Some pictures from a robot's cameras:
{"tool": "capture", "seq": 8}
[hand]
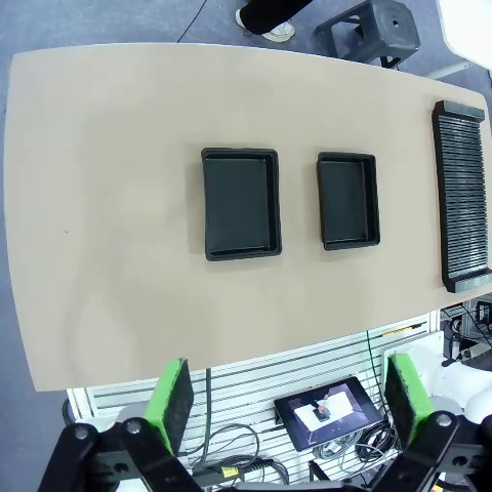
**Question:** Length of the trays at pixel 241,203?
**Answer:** Around 19.1cm long.

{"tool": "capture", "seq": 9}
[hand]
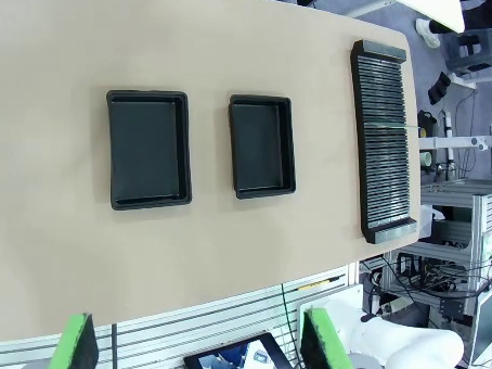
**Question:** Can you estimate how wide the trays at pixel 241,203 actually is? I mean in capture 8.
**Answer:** Looks like 13.0cm.

